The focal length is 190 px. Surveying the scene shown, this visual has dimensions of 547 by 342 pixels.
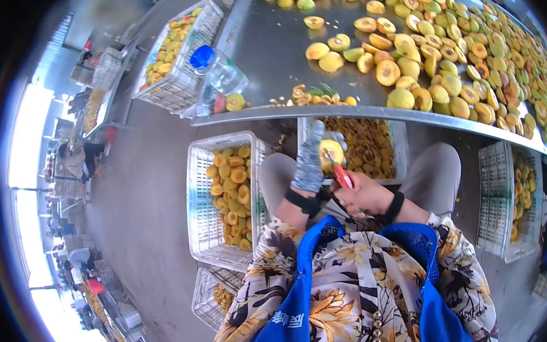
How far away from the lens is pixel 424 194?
343 mm

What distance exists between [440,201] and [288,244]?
1.221ft

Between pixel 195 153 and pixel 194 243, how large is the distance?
1.341 ft

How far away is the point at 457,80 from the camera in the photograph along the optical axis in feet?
0.88

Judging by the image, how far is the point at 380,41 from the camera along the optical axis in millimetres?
377

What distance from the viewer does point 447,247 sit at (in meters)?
0.20

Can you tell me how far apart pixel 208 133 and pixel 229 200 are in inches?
20.45

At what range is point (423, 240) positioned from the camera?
0.735ft

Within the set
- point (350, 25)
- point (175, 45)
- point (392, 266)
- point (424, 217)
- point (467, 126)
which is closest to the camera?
point (392, 266)

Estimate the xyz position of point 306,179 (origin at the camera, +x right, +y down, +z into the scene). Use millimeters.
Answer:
(59, 15, 342)

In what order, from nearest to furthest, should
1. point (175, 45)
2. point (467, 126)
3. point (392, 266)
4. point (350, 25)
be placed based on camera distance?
point (392, 266) < point (467, 126) < point (350, 25) < point (175, 45)

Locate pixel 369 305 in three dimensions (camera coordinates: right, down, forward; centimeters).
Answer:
(11.0, 16.1, 16.2)

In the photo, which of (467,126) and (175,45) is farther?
(175,45)

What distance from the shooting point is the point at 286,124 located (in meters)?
0.92

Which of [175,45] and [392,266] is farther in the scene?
[175,45]

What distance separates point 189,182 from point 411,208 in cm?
80.3

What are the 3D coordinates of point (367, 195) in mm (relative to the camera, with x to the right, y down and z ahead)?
(161, 41, 295)

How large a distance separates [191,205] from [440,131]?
1.23 m

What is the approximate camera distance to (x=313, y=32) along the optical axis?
0.52 m

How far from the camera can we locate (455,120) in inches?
11.23

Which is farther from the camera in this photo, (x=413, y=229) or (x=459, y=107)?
(x=459, y=107)

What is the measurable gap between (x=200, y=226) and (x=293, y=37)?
0.86m

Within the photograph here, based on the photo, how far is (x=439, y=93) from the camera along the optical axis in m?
0.30
